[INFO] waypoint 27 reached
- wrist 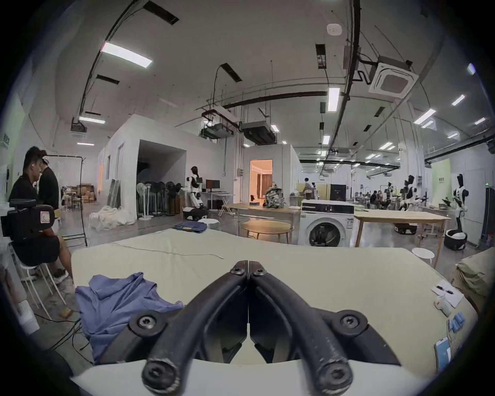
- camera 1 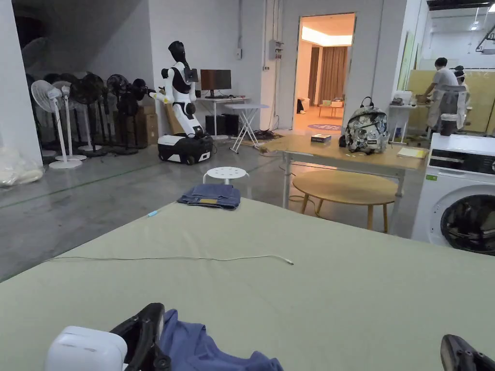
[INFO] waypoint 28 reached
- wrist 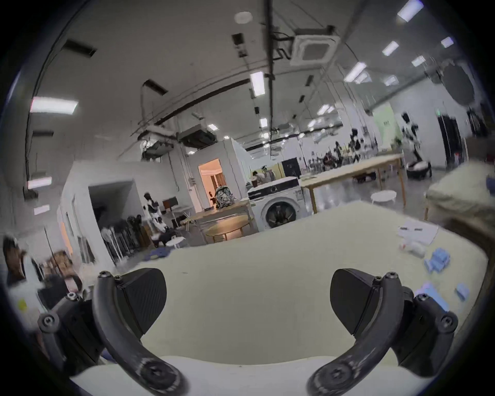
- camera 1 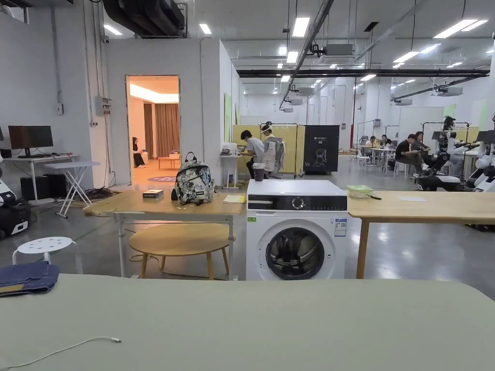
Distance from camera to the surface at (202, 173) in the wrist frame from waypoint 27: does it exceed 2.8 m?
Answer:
yes
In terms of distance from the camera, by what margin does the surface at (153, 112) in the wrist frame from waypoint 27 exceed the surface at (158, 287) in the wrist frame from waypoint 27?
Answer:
roughly 4.93 m
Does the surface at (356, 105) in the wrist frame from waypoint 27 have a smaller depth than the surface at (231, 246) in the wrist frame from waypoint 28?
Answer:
no
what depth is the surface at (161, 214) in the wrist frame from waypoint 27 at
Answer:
roughly 4.40 m
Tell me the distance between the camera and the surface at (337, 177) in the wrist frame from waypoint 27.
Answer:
roughly 7.53 m
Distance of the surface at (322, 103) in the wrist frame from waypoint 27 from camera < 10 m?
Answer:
yes
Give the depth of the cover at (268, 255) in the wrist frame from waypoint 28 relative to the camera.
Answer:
roughly 0.75 m
